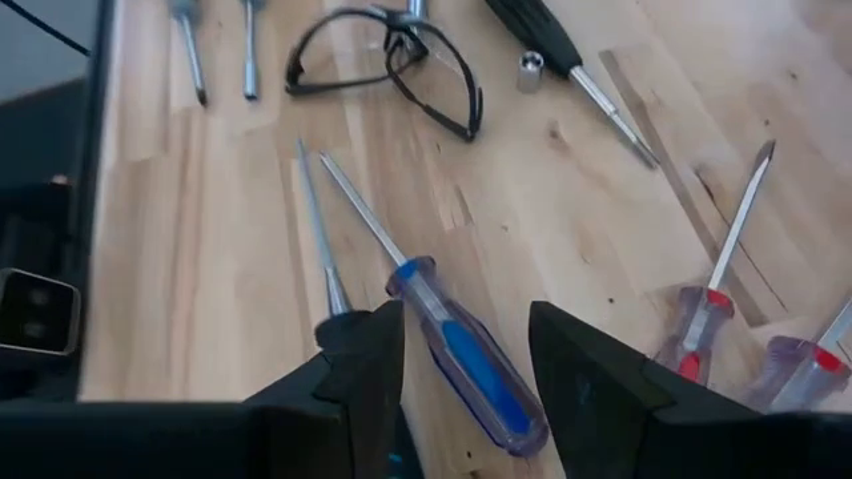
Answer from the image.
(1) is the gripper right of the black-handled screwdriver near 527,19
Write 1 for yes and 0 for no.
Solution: 0
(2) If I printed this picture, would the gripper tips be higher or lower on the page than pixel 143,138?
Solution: lower
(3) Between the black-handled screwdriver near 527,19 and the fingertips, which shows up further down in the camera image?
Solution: the fingertips
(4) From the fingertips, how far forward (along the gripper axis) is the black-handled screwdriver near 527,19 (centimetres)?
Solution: roughly 22.4 cm
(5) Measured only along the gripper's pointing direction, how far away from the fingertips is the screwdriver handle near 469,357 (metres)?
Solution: roughly 0.071 m
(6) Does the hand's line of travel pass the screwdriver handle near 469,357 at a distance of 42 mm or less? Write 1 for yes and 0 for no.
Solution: 0
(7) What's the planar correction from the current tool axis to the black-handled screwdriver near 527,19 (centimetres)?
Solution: right by 5.6 cm, up by 9.5 cm
